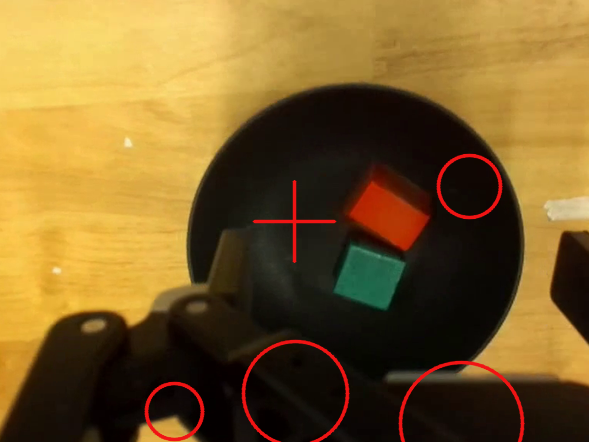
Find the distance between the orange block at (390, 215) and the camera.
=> Roughly 311 mm from the viewpoint.
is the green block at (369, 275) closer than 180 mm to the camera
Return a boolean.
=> False
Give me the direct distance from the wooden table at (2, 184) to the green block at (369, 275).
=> ~239 mm
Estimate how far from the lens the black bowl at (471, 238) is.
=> Looks like 324 mm.
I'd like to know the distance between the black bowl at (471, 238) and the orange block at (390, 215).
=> About 52 mm, straight-line.
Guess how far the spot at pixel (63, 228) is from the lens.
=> I'd say 366 mm.
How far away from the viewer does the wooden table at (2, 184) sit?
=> About 363 mm.
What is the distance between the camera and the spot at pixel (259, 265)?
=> The spot at pixel (259, 265) sits about 344 mm away.
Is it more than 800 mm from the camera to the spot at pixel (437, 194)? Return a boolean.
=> False
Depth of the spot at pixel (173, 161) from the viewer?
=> Around 349 mm.
